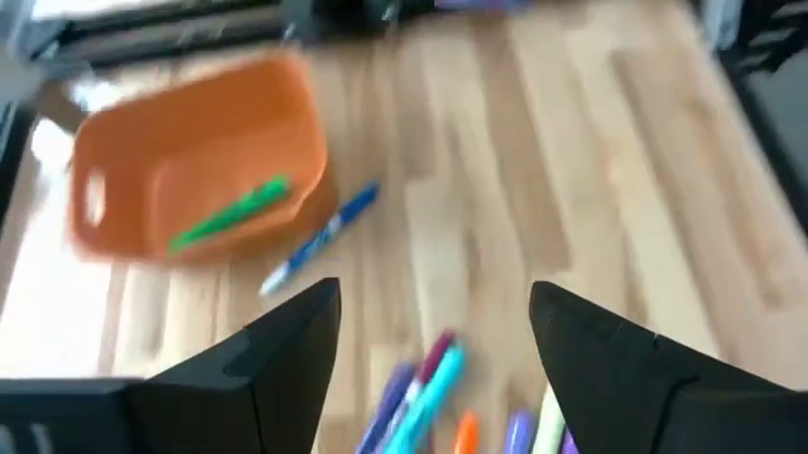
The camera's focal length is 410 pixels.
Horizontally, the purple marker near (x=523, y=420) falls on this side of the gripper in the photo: right
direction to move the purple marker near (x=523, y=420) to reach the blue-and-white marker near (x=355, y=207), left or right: left
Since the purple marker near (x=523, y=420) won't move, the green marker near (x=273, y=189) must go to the right in the image to meet it.
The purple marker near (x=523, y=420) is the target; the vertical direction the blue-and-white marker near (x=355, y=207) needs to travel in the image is down.
